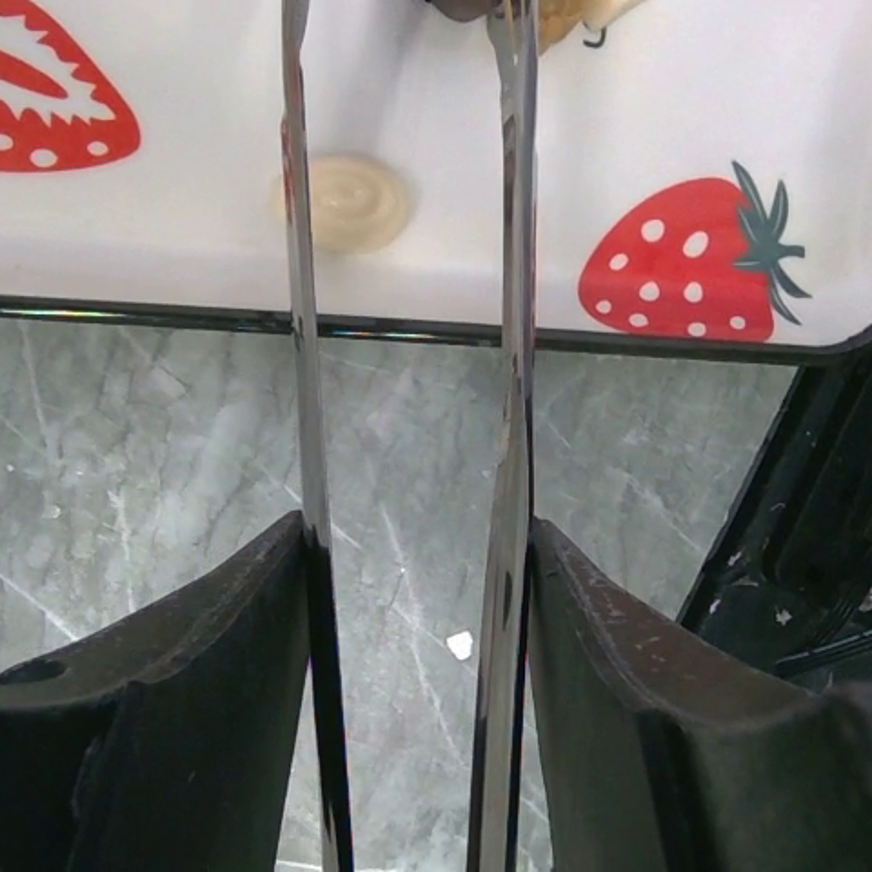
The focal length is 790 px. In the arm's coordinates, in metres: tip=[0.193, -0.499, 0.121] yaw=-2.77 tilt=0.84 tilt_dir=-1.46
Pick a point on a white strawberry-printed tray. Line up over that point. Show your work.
White strawberry-printed tray: at (40, 180)
Going straight down, the gripper lands at: (347, 469)
Offset right in the image ≈ -0.083 m
Offset up in the image ≈ 0.081 m
Image right, in the arm's axes = (cos(yaw), sin(yaw)) = (cos(-2.77), sin(-2.77)) = (-0.932, -0.363)
Image up, in the arm's axes = (-sin(yaw), cos(yaw)) = (0.363, -0.932)
Move = offset right * image right + offset up * image up = -0.083 * (-0.932, -0.363) + 0.081 * (0.363, -0.932) = (0.107, -0.045) m
Goal = tip + move = (0.193, -0.499) + (0.107, -0.045) = (0.300, -0.544) m
Distance to move = sqrt(0.107^2 + (-0.045)^2) = 0.116 m
Lined up before moving (within 0.02 m)? 0.116 >= 0.02, so no
